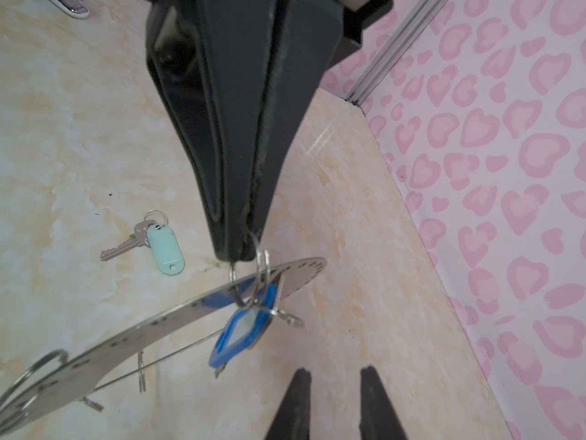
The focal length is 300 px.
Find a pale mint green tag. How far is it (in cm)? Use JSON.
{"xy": [161, 235], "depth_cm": 28.0}
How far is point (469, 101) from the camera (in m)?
0.60
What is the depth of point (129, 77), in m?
0.36
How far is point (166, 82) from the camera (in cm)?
10.8
